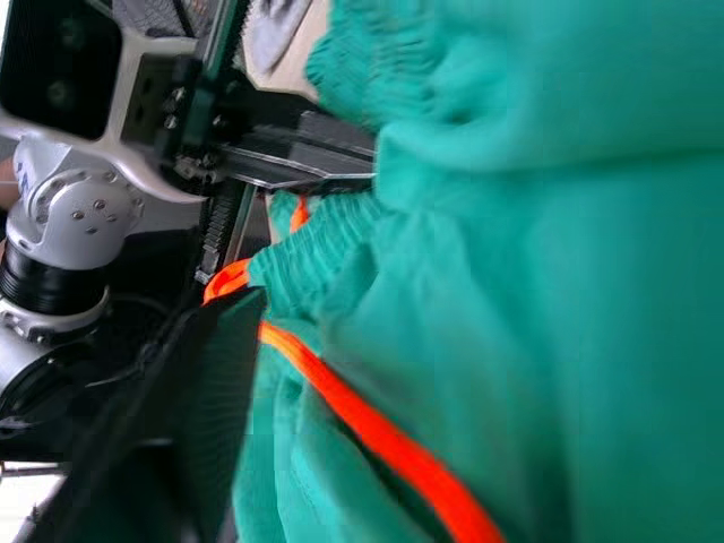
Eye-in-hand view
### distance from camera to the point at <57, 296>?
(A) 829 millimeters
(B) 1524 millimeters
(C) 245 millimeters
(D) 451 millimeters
C

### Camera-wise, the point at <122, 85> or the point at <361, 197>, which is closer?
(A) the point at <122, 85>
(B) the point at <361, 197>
B

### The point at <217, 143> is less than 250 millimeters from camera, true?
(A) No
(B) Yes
B

